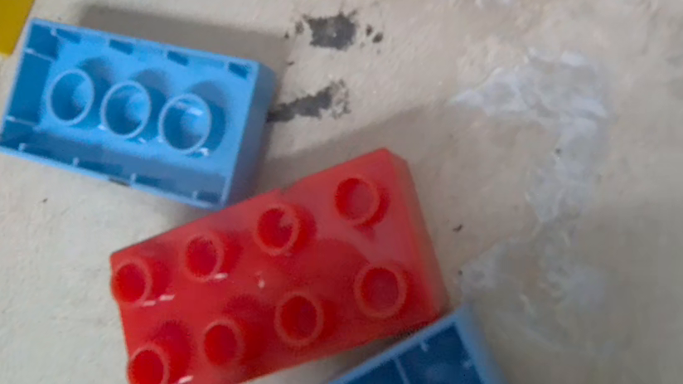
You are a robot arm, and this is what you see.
<question>Someone wants to drag the red lego at pixel [302, 276] to the blue brick at pixel [141, 114]. Do they drag it right or left in the picture?</question>
<answer>left</answer>
<question>Is the blue brick at pixel [141, 114] down or up from the red lego at pixel [302, 276] as it appears in the image?</question>
<answer>up</answer>
